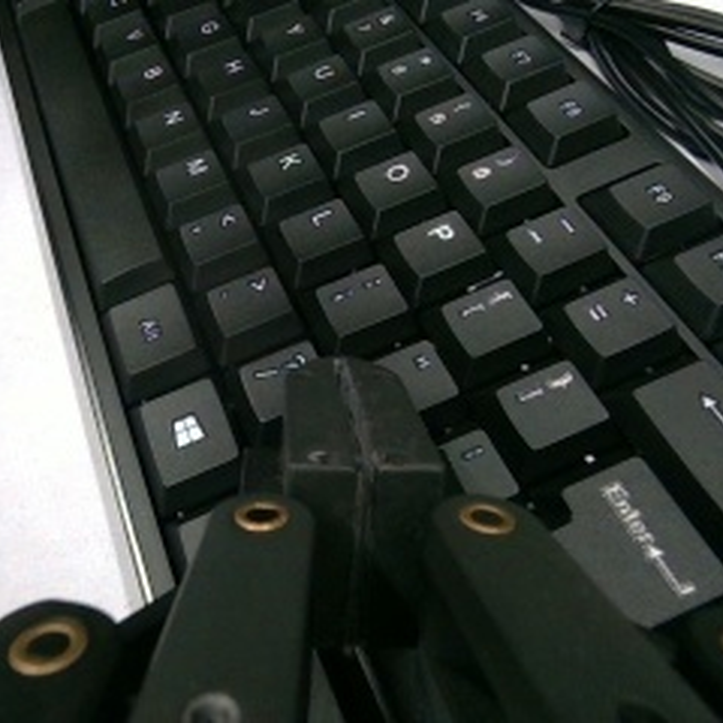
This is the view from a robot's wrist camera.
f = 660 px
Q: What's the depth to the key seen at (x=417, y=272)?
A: The camera is 124mm from the key seen at (x=417, y=272).
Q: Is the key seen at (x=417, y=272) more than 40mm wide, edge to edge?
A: No.
